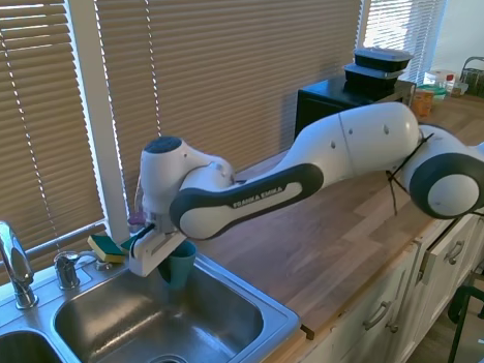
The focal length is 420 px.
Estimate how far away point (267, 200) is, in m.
0.679
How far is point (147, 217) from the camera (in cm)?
82.1
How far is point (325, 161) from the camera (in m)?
0.671
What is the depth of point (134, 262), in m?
0.816
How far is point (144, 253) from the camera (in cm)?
80.3
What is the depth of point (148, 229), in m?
0.810
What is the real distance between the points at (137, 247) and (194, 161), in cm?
20.1
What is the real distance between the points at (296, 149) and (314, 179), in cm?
6.0
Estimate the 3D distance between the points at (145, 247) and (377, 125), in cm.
46.5
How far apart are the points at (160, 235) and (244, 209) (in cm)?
22.2
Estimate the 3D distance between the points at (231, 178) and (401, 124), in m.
0.302
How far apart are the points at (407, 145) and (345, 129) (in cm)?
9.8
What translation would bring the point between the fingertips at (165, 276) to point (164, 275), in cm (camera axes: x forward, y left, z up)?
-1.7, 0.0, 0.5
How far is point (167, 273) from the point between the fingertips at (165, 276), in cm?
3.1
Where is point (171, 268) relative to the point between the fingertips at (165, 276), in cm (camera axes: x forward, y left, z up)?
-1.9, -1.4, 2.2
